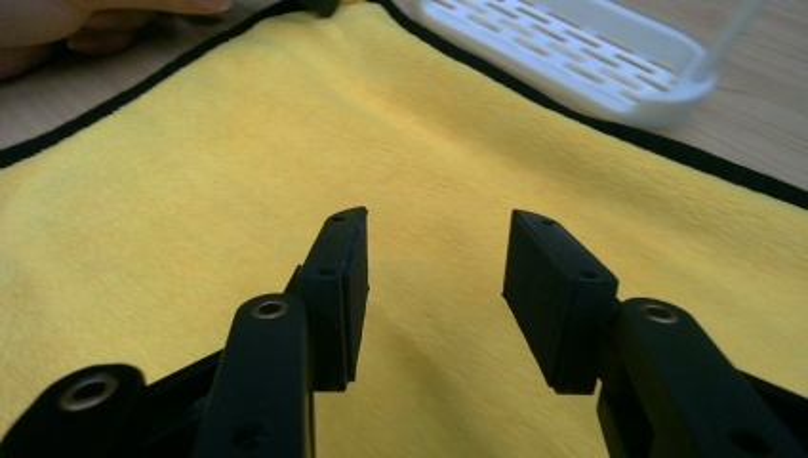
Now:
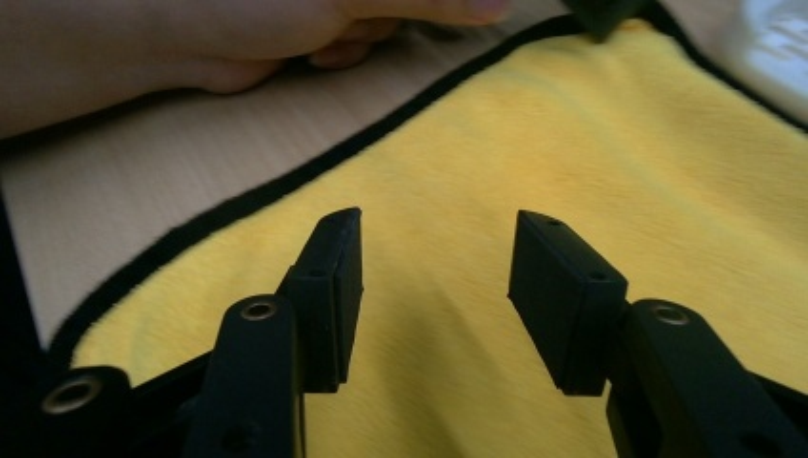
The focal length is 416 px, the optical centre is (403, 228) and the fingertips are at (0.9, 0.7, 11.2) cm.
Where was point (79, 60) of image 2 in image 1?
out of view
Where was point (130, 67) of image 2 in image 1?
out of view
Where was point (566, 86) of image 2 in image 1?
[296, 47]
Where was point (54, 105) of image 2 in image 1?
out of view
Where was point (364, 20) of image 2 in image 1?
[102, 11]
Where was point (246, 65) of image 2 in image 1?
[4, 53]
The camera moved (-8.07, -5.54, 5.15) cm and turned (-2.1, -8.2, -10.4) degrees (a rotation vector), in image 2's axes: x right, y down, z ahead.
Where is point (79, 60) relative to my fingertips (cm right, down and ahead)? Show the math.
Match in image 1: out of view, so can't triangulate
Depth ≈ 14.7 cm
Right of the camera ≈ -11.6 cm
Down from the camera ≈ -6.0 cm
From the fingertips = (right, down, depth) - fingertips = (-11.6, -6.0, 14.7) - (0.9, 0.7, 11.2) = (-12.5, -6.7, 3.5) cm
Would closing now pinch that exact spot? no
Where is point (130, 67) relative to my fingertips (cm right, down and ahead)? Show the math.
Match in image 1: out of view, so can't triangulate
Depth ≈ 15.9 cm
Right of the camera ≈ -10.6 cm
Down from the camera ≈ -6.2 cm
From the fingertips = (right, down, depth) - fingertips = (-10.6, -6.2, 15.9) - (0.9, 0.7, 11.2) = (-11.5, -6.9, 4.7) cm
Would closing now pinch that exact spot? no
